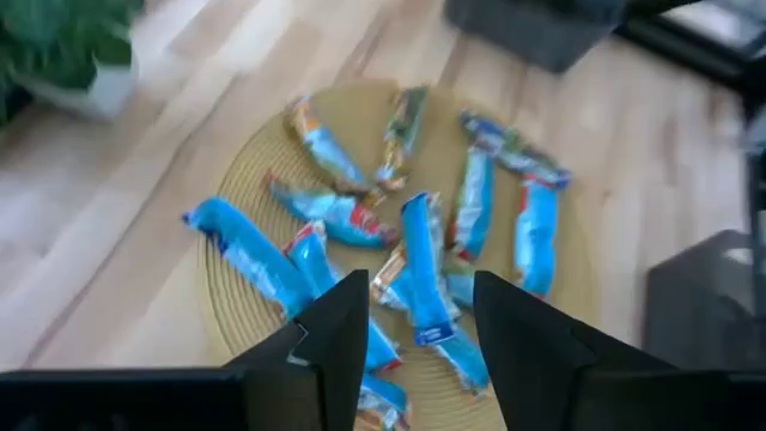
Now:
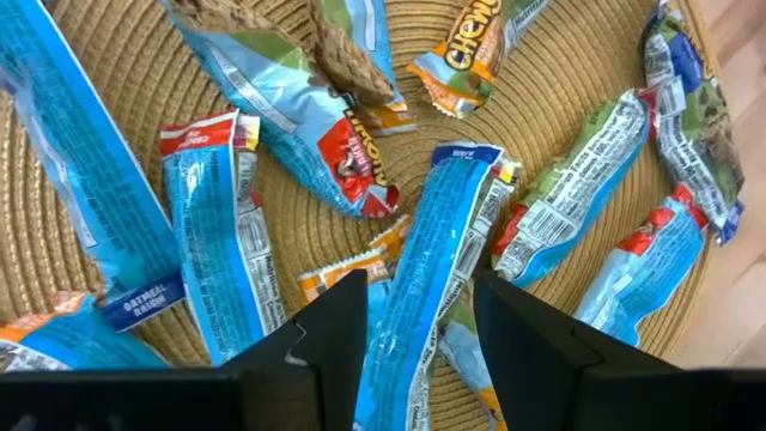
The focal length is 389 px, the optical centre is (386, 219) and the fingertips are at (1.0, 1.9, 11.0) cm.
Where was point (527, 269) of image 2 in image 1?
[472, 237]
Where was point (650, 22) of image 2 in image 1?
[463, 120]
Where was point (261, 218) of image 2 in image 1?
[338, 262]
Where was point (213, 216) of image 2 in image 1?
[318, 265]
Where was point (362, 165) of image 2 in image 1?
[372, 217]
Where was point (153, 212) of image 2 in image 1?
[294, 273]
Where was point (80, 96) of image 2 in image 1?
[257, 235]
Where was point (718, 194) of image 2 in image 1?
[547, 168]
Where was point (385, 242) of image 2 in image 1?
[399, 251]
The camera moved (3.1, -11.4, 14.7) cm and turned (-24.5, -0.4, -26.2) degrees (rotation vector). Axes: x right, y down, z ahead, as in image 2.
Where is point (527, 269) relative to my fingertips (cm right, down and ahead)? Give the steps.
Same point in image 1: (472, 237)
Lens distortion: small
Corrected for the turn = (472, 237) rotated by (24.5, 0.4, 26.2) degrees = (501, 110)
Shift in y = 110 - 269 = -159 px
Pixels from centre = 110 - 219 = -109 px
Depth = (focal length × move down - pixels from centre × move ahead) / shift = (389 × (-11.4) - (-109) × 14.7) / (-159) = (-4434.6 - (-1602.3)) / (-159) = -2832.3 / (-159) = 17.8 cm
Right of the camera = (x - centre x) × depth / focal length = (527 - 386) × 17.8 / 389 = 6.5 cm
Down from the camera = (y - centre y) × depth / focal length = (269 - 219) × 17.8 / 389 = 2.3 cm
From the fingertips = (right, down, depth) - fingertips = (6.5, 2.3, 17.8) - (1.0, 1.9, 11.0) = (5.5, 0.4, 6.8) cm
Is that point where the fingertips would close? no
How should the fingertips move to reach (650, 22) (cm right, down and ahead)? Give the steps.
Same point in image 1: (463, 120)
Lens distortion: small
Corrected for the turn = (463, 120) rotated by (24.5, 0.4, 26.2) degrees = (568, -26)
Shift in x = 568 - 650 = -82 px
Pixels from centre = 568 - 386 = 182 px
Depth = (focal length × move right - pixels from centre × move ahead) / shift = (389 × 3.1 - 182 × 14.7) / (-82) = (1205.9 - 2675.4) / (-82) = -1469.5 / (-82) = 17.9 cm
Right of the camera ≈ 12.3 cm
Down from the camera ≈ -9.2 cm
From the fingertips = (right, down, depth) - fingertips = (12.3, -9.2, 17.9) - (1.0, 1.9, 11.0) = (11.3, -11.1, 6.9) cm
Is that point where the fingertips would close? no
